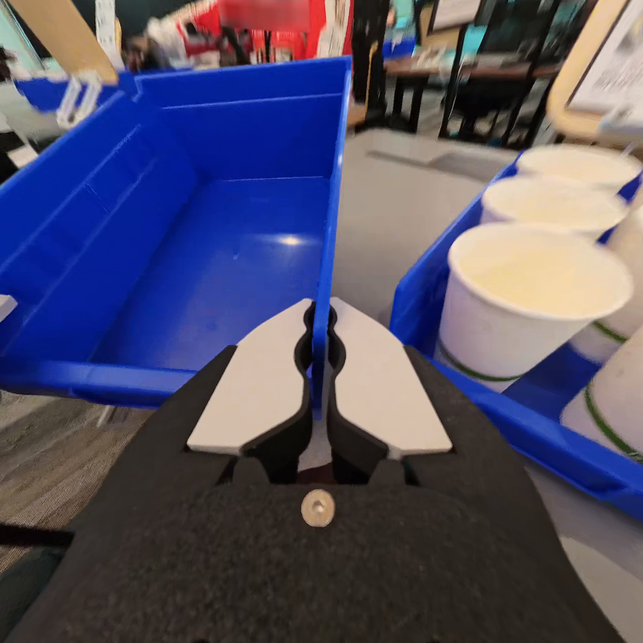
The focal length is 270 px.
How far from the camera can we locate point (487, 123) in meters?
2.497

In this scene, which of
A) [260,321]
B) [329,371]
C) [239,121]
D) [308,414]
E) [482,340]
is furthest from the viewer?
[239,121]

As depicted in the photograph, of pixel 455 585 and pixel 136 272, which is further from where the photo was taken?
pixel 136 272

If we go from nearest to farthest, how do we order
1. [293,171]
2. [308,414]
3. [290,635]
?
1. [290,635]
2. [308,414]
3. [293,171]

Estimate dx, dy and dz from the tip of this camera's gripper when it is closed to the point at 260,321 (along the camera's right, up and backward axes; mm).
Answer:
(-49, -9, -77)

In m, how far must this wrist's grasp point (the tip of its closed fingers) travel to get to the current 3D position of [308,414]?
0.076

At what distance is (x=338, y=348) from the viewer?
0.097 metres

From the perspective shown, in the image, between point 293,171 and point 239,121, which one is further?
point 293,171

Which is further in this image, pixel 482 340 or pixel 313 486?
pixel 482 340

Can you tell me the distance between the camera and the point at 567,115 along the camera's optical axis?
30.4cm

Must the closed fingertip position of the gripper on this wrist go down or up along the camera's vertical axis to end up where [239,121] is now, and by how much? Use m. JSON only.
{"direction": "up", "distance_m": 0.198}

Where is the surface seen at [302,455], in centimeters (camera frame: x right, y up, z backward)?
(-1.4, -10.0, -20.2)

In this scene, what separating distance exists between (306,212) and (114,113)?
185mm

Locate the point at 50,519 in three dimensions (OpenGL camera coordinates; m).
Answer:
(-0.819, -0.599, -0.816)

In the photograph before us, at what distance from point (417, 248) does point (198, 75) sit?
0.304m

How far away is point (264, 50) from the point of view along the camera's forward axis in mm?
963

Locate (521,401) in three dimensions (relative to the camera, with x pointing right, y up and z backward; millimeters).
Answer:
(160, -64, -216)

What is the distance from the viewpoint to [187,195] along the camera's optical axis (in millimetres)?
318

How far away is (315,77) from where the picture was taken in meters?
0.246

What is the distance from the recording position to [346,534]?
46mm

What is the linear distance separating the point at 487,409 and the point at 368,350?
0.124m

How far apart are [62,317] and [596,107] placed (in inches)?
21.19

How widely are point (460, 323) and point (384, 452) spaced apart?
14.0cm

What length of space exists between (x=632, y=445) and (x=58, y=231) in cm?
39.0

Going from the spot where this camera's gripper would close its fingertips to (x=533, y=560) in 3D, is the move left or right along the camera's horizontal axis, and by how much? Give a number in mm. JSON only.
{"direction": "right", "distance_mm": 37}

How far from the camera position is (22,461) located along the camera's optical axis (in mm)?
939

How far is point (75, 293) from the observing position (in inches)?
8.01
